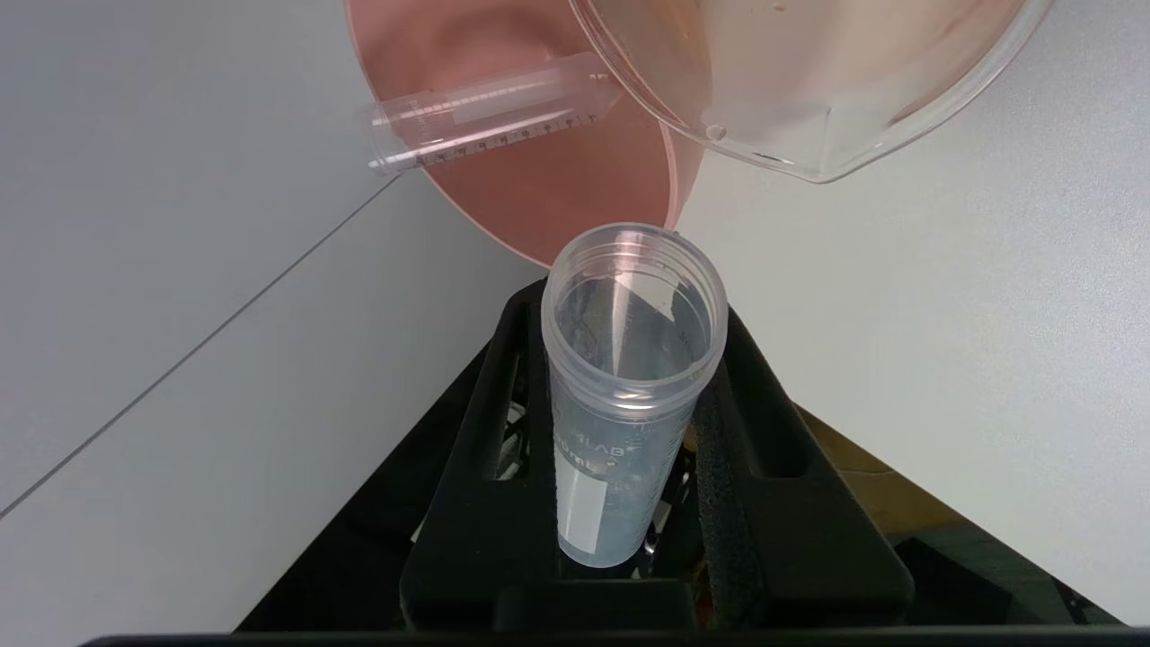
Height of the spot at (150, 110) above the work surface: 15 centimetres
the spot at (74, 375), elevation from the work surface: 26 centimetres
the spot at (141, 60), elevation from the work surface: 14 centimetres
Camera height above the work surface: 20 centimetres
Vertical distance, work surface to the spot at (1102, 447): 0 centimetres
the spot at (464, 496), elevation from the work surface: 20 centimetres
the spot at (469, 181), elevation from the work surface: 7 centimetres
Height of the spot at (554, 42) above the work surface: 2 centimetres
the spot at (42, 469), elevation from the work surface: 30 centimetres
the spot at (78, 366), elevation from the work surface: 25 centimetres
